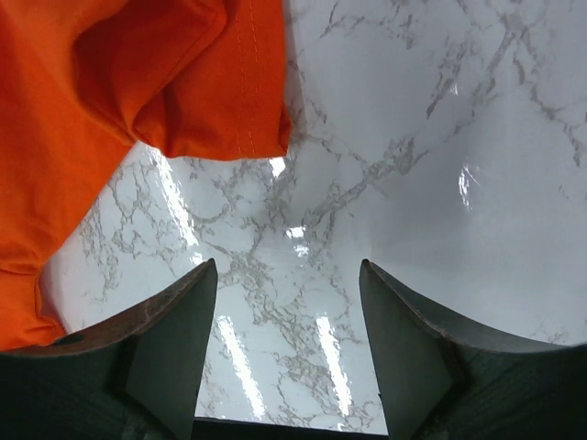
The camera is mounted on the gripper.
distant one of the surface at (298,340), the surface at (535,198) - The surface at (298,340)
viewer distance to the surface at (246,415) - 9.1 in
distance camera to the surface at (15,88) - 6.6 in
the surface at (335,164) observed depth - 5.7 in
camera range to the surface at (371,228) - 6.0 in
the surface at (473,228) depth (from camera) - 5.5 in
